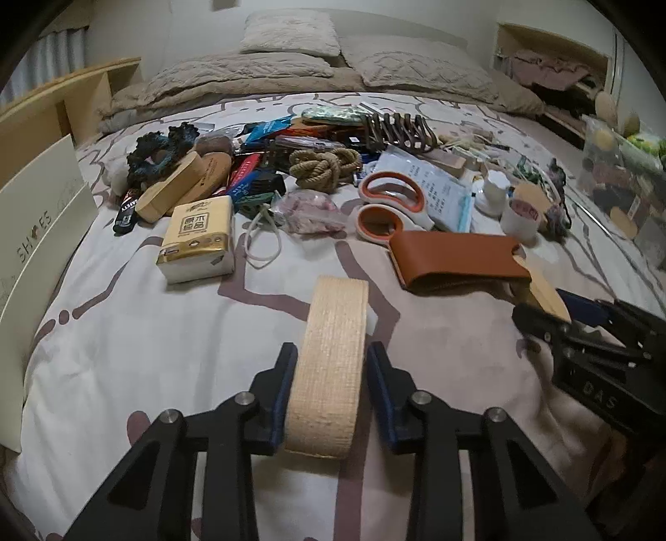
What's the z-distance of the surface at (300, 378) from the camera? 89 millimetres
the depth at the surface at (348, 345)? 98 millimetres
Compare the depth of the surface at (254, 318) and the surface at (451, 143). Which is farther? the surface at (451, 143)
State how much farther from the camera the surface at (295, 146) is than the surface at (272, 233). 65 millimetres
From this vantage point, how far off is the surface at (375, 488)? 86 millimetres
